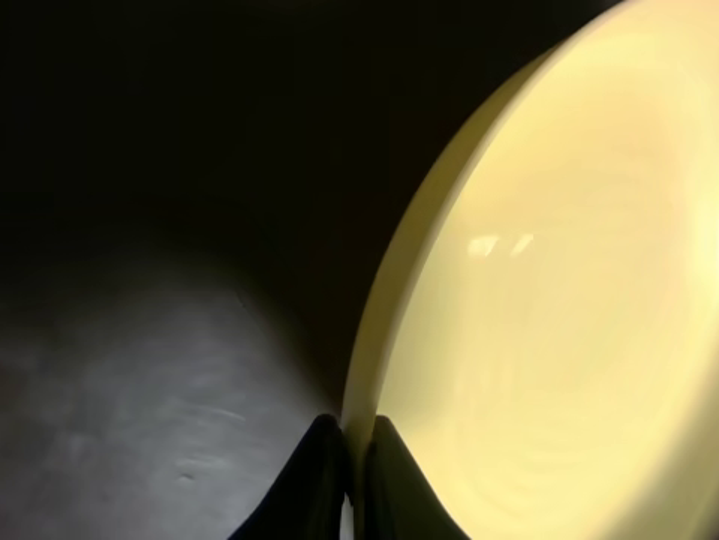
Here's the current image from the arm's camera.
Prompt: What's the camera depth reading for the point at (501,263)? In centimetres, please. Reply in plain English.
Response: The distance from the camera to the point at (501,263) is 13.6 cm.

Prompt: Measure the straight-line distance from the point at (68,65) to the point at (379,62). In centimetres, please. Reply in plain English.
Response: The point at (68,65) and the point at (379,62) are 8.7 cm apart.

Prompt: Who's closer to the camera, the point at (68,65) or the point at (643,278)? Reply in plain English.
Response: In the depth comparison of the point at (68,65) and the point at (643,278), the closer one is the point at (68,65).

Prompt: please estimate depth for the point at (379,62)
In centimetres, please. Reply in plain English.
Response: The point at (379,62) sits 15.1 cm from the camera.

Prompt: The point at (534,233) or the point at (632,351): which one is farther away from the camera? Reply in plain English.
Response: For the point at (534,233) versus the point at (632,351), the deeper object is the point at (632,351).

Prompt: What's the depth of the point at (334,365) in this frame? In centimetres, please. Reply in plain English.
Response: The distance from the camera to the point at (334,365) is 16.0 cm.

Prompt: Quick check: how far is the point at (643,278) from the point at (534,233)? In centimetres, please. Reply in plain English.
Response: The estimated distance from the point at (534,233) to the point at (643,278) is 5.7 cm.

